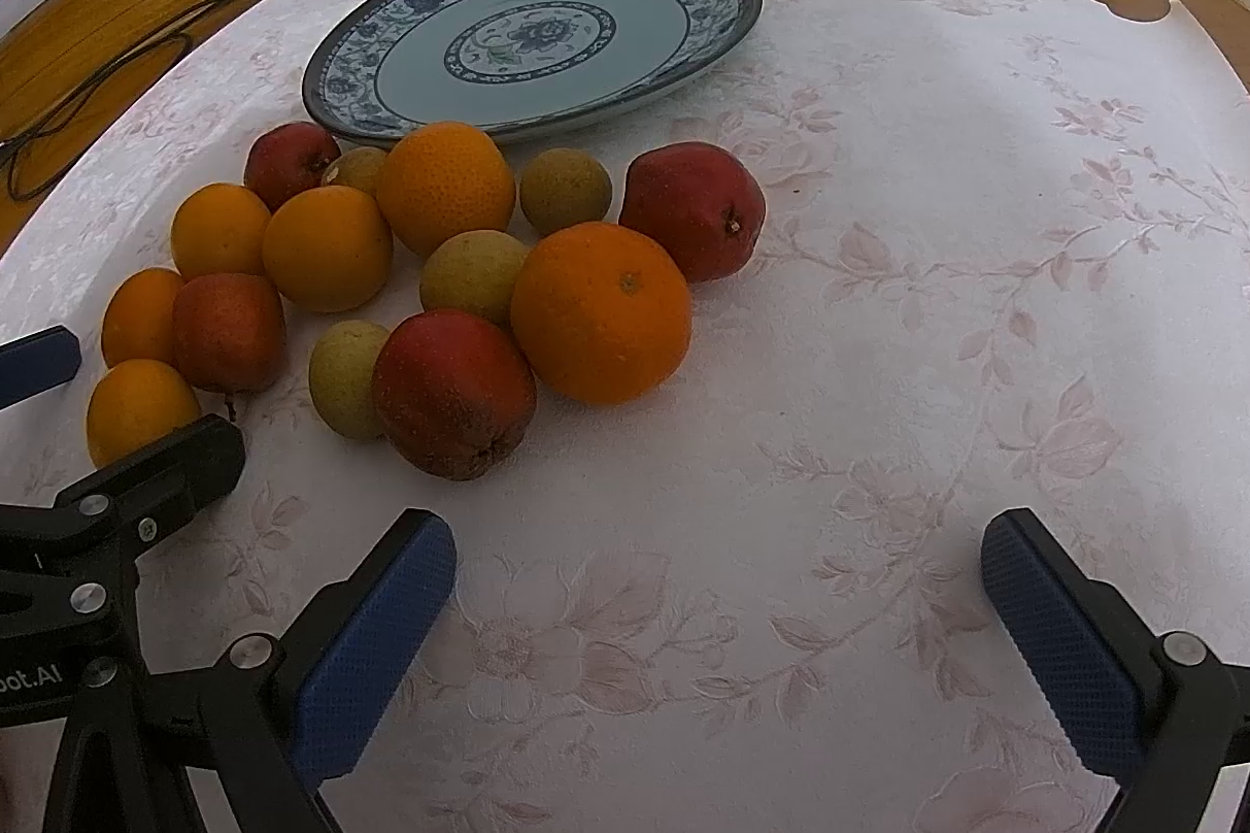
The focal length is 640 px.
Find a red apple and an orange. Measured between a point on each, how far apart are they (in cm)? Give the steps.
Red apple: pixel (687, 197), depth ≈ 12.9 cm
Orange: pixel (602, 304), depth ≈ 11.1 cm
Gap in the image plane ≈ 2.7 cm
Depth gap = 12.9 - 11.1 = 1.8 cm
Distance = √(gap in the image plane² + depth gap²) = √(2.7² + 1.8²) = 3.2 cm
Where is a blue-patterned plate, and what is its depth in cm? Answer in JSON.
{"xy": [539, 34], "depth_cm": 21.9}
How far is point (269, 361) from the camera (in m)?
0.122
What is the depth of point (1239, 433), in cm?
11.9
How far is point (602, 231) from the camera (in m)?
0.119
